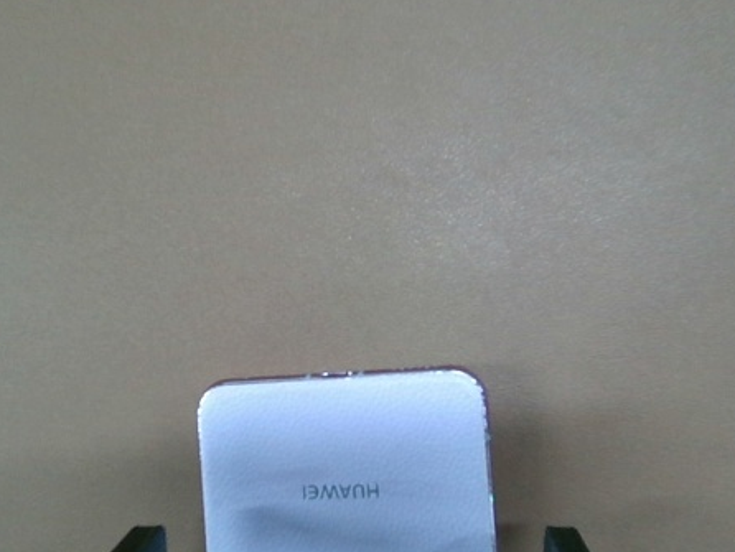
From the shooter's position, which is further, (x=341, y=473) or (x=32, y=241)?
(x=32, y=241)

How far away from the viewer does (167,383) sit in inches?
6.92

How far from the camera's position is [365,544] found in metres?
0.15

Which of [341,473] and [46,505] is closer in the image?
[341,473]

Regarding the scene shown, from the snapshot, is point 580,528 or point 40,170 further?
point 40,170

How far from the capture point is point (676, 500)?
159 millimetres

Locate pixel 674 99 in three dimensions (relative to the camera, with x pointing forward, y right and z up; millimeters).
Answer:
(167, 82, 47)

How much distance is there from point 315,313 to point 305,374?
0.66 inches

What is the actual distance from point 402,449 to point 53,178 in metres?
0.12

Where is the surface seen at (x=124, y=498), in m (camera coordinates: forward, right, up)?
(0.175, -0.066, -0.061)

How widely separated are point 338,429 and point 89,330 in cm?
7.7

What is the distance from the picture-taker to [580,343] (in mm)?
165

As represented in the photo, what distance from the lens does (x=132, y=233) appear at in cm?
18.0

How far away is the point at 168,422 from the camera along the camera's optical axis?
0.17 meters

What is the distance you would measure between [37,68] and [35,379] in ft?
0.29

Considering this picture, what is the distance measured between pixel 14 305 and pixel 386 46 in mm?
126

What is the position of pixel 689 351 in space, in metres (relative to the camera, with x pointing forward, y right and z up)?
(0.162, 0.084, -0.020)

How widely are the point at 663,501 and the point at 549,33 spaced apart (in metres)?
0.13

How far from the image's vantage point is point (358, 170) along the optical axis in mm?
175

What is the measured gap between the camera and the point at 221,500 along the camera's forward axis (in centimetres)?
15.7

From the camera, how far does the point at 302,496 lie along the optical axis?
0.507ft
